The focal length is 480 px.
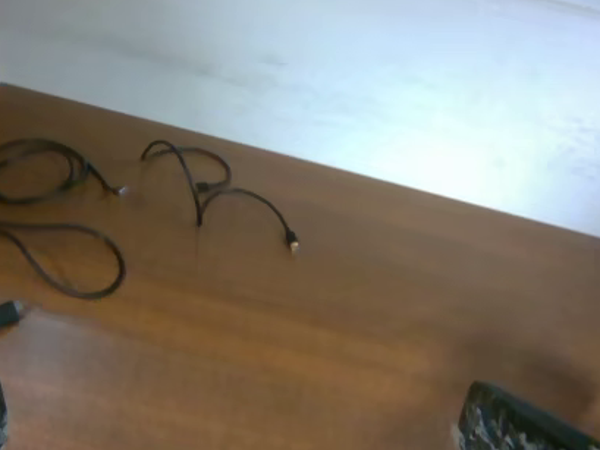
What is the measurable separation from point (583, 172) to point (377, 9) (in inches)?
19.38

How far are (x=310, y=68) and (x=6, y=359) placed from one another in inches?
25.59

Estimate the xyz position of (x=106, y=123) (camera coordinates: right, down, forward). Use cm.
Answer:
(-35.6, -18.7, 84.3)

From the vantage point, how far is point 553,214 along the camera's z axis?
3.267 feet

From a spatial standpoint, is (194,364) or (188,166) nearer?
(194,364)

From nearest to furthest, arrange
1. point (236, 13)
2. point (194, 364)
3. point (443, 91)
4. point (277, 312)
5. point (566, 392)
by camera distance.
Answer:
point (194, 364), point (277, 312), point (566, 392), point (236, 13), point (443, 91)

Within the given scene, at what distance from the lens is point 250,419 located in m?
0.47

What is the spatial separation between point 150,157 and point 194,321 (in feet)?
1.20

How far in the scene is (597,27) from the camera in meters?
0.80

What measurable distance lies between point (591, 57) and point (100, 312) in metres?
0.84

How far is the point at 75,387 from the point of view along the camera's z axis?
439 millimetres

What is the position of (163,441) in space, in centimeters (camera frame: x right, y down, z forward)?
(-12.7, 20.2, 42.6)

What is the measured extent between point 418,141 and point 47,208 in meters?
0.65

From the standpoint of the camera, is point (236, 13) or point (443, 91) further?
point (443, 91)

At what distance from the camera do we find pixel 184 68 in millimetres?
843

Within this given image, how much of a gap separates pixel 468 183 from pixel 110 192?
26.18 inches

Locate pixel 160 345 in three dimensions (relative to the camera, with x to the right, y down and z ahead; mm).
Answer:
(-153, 132, 507)

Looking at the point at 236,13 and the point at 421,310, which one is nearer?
the point at 421,310

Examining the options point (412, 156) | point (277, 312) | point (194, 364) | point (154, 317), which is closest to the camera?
point (194, 364)

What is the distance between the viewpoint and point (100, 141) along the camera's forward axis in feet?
2.60

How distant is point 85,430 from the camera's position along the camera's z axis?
41.0 centimetres

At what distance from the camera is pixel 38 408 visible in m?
0.41

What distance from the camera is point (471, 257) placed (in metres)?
0.83
